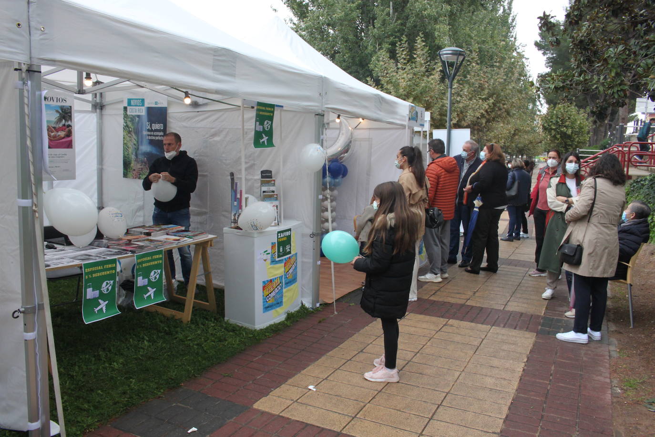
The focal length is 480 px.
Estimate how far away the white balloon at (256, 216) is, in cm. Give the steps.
Endpoints: (238, 218), (275, 218)
Real size ≈ 34.8 cm
Apparent size = 275 − 238 = 37 px
Distance = focal length × real size ÷ apparent size = 480 × 34.8 ÷ 37 = 451.5 cm
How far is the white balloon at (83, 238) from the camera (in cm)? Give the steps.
Endpoints: (68, 238), (97, 227)
Real size ≈ 24.6 cm
Apparent size = √((97 − 68)² + (238 − 227)²) = 31 px
Distance = focal length × real size ÷ apparent size = 480 × 24.6 ÷ 31 = 380.9 cm
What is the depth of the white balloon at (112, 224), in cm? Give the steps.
Endpoints: (112, 207), (112, 238)
Real size ≈ 26.9 cm
Apparent size = 238 − 207 = 31 px
Distance = focal length × real size ÷ apparent size = 480 × 26.9 ÷ 31 = 416.5 cm
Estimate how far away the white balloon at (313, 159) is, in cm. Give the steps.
Endpoints: (313, 143), (313, 172)
Real size ≈ 29.7 cm
Apparent size = 172 − 143 = 29 px
Distance = focal length × real size ÷ apparent size = 480 × 29.7 ÷ 29 = 491.6 cm
